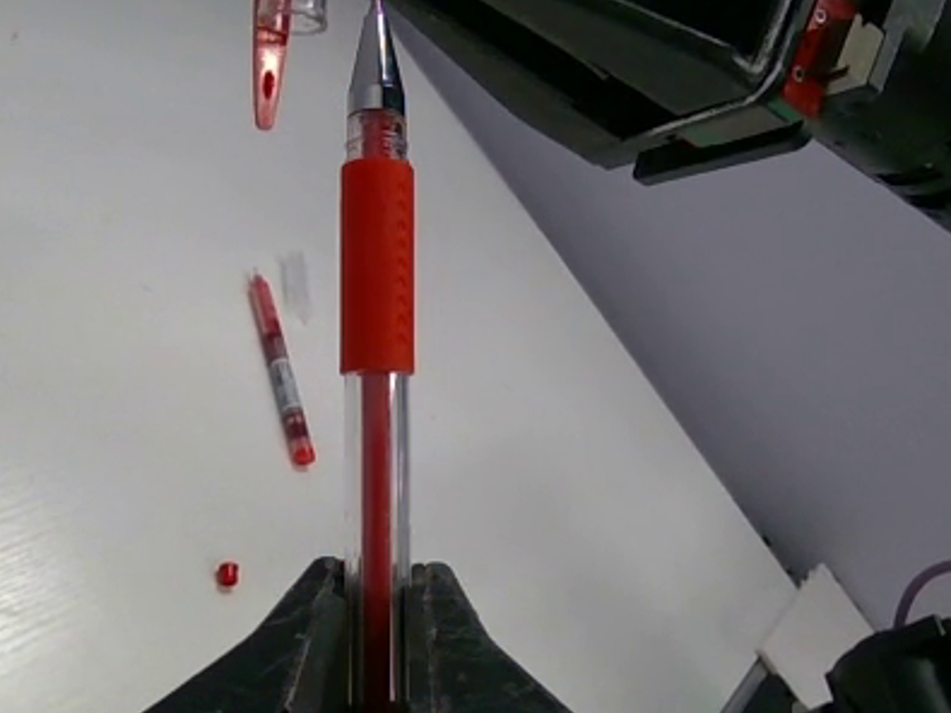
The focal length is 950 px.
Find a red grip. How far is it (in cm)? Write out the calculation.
Location: (376, 184)
Edges: (376, 157), (376, 372)
Size in the image = 372 − 157 = 215 px
True size ≈ 2.9 cm
Depth = focal length × true size ÷ size in the image = 950 × 2.9 ÷ 215 = 12.8 cm
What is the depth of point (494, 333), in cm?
64.6
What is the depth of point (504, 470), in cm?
56.2
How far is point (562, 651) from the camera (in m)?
0.504
